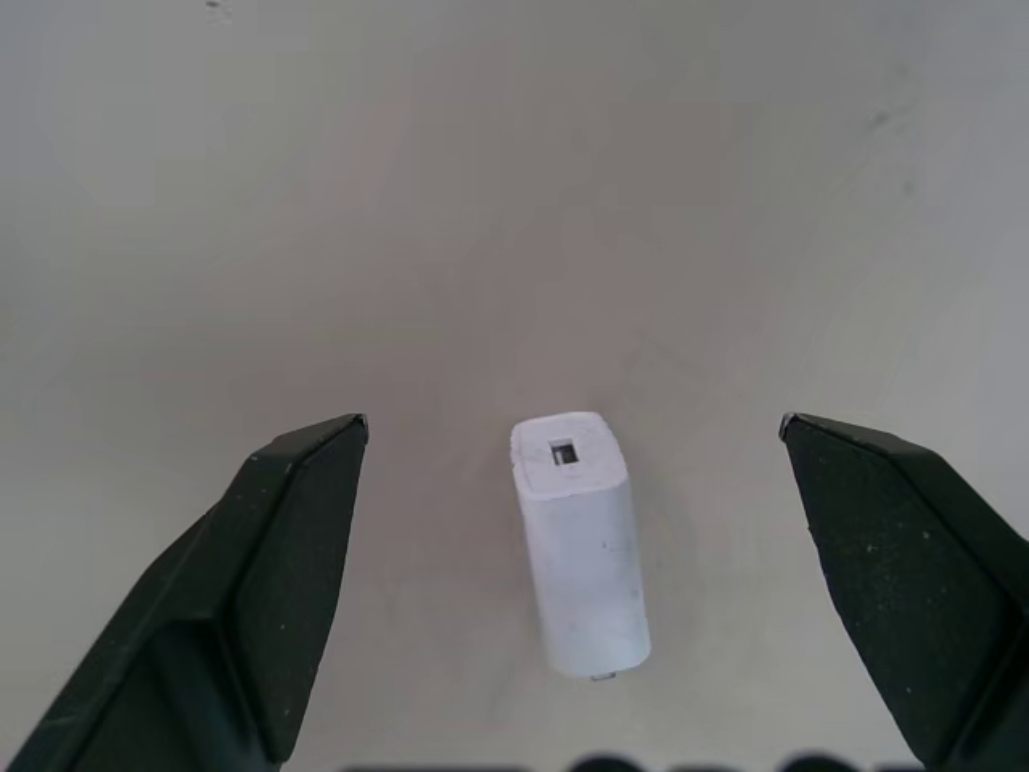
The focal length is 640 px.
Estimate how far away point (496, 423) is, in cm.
14.3
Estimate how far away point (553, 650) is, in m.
0.14
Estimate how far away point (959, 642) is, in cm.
6.4
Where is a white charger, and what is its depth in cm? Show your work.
Pixel: (581, 547)
Endpoints: (559, 413), (608, 676)
Size in pixels = √((608 - 559)² + (676 - 413)²) = 268 px
Physical size ≈ 5.6 cm
Distance = focal length · physical size / size in pixels = 640 · 5.6 / 268 = 13.4 cm
